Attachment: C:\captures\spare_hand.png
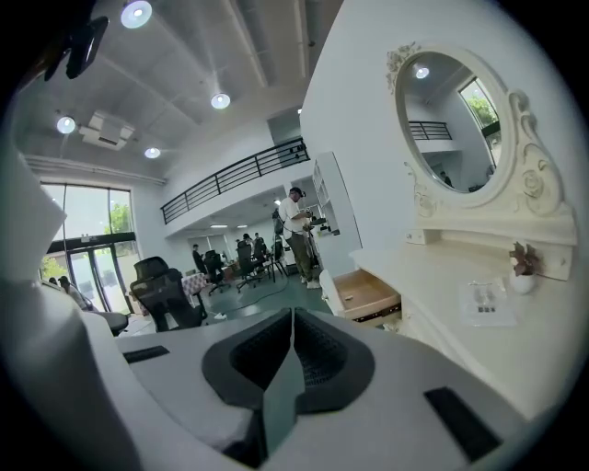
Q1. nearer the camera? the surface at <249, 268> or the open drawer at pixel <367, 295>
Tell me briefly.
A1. The nearer one is the open drawer at pixel <367, 295>.

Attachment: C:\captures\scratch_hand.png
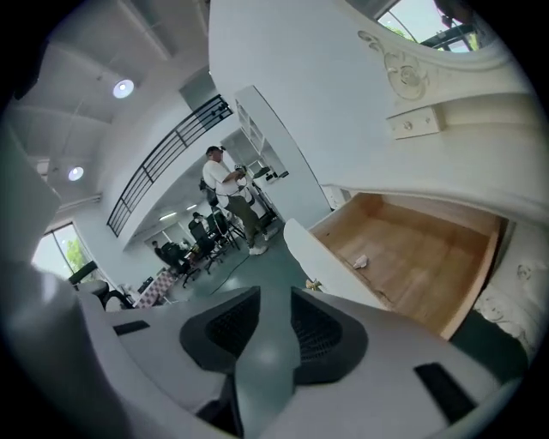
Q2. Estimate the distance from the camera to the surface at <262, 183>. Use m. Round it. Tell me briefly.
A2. It's roughly 2.6 meters from the lens.

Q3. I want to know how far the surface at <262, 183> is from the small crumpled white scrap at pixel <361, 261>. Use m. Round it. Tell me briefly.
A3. About 2.6 meters.

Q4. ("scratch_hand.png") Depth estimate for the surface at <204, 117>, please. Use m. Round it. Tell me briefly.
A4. Roughly 2.8 meters.

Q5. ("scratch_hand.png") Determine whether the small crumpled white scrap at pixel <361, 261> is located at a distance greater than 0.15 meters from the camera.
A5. Yes

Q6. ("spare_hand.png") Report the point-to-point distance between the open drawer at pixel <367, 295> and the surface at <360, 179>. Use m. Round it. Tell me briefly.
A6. Around 1.1 meters.

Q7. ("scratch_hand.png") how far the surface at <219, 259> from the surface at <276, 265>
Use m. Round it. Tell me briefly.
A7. Estimated: 1.9 meters.

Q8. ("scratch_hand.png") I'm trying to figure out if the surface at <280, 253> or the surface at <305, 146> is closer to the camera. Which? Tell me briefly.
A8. The surface at <305, 146> is the nearer one.

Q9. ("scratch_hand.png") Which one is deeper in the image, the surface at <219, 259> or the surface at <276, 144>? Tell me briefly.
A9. The surface at <219, 259> is the more distant one.

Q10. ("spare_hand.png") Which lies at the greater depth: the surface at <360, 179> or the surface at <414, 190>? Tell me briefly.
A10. The surface at <360, 179> is the farther one.

